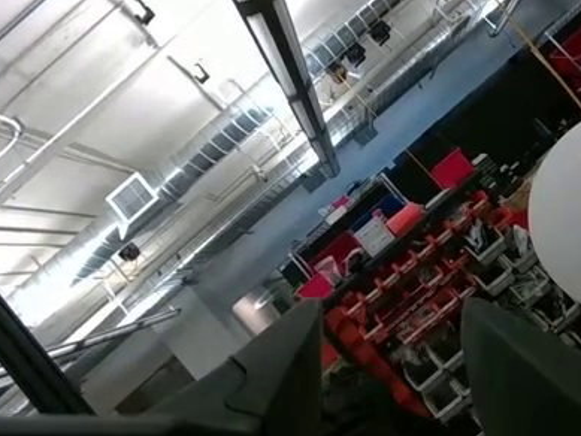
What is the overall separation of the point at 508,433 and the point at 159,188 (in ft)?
13.12

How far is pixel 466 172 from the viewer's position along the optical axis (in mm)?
2078

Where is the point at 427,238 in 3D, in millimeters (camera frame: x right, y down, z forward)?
(616, 91, 2097)

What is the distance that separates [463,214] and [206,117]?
9.171 ft

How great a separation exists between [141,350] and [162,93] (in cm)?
294.6

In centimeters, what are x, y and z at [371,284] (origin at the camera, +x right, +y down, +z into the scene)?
(37.5, 30.6, 218.2)

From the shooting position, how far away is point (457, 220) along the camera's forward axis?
2.05 m

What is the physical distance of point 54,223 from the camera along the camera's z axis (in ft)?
12.90

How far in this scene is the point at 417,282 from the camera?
213.5 centimetres

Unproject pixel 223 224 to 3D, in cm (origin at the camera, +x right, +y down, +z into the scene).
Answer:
(-66.5, 7.4, 502.7)

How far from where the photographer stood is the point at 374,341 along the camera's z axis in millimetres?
2207

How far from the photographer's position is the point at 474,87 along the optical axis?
480.5cm

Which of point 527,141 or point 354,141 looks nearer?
point 527,141

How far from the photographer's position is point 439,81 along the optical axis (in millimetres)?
4902

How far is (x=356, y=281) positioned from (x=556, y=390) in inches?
84.44

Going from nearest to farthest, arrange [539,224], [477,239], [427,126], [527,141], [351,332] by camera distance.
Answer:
1. [539,224]
2. [477,239]
3. [351,332]
4. [527,141]
5. [427,126]

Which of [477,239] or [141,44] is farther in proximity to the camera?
[141,44]

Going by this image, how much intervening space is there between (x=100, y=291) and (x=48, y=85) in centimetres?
235.8

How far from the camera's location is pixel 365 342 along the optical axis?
7.454 ft

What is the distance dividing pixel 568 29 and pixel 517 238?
9.966ft

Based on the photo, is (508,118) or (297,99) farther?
(508,118)

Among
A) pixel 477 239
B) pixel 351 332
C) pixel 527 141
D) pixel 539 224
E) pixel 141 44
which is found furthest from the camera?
pixel 527 141

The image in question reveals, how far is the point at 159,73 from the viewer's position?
339.1cm
